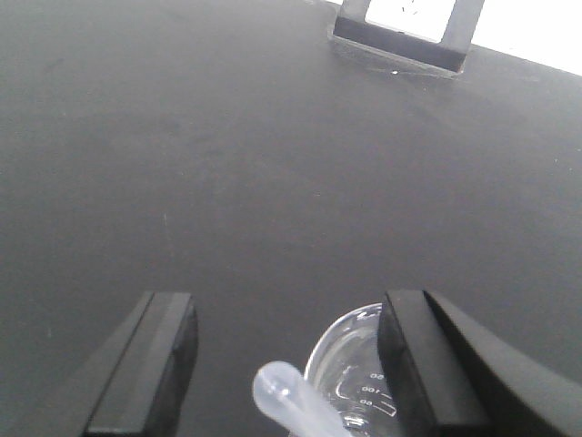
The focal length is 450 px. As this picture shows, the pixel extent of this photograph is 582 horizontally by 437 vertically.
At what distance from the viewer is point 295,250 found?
288mm

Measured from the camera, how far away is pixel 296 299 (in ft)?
0.856

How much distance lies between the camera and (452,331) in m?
0.093

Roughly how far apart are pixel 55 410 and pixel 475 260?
0.287m

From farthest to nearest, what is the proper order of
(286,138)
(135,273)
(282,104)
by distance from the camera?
1. (282,104)
2. (286,138)
3. (135,273)

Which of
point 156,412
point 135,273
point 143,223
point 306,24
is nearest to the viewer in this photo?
point 156,412

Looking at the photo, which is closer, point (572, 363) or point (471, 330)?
point (471, 330)

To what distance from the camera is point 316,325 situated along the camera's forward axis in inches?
9.91

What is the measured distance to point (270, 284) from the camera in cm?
26.6

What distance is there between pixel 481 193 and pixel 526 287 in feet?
0.293

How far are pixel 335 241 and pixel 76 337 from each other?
160 mm

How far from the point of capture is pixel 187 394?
215 millimetres

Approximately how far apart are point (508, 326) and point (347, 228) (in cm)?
11.4

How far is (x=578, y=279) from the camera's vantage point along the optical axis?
12.11 inches

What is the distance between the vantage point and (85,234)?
0.891ft

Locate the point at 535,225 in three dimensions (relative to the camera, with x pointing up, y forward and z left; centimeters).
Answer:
(-1.5, 34.2, -18.4)

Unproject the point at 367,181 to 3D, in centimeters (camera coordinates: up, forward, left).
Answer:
(1.8, 34.7, -6.0)

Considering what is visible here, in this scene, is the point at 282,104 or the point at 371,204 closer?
the point at 371,204

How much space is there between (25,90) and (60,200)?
0.133m

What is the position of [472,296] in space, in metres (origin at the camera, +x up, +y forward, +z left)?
(-0.057, 0.284, -0.114)

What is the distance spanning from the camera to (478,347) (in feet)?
0.273

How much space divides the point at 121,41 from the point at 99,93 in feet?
0.305
